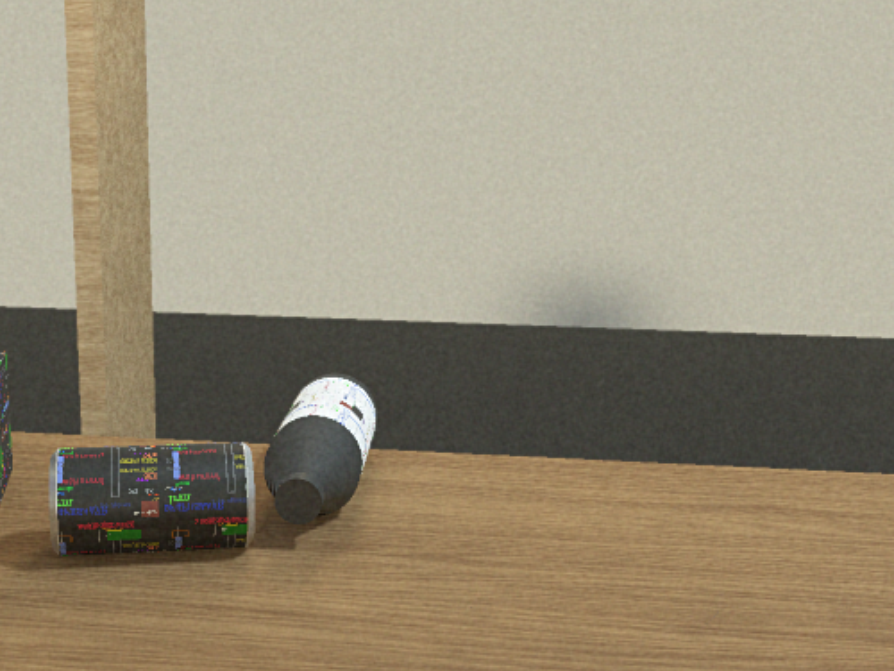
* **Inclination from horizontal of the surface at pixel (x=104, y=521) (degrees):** 86
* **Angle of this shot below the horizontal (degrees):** 12
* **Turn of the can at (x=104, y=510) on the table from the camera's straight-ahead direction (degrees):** 76
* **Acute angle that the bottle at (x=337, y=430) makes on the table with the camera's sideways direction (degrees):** 89
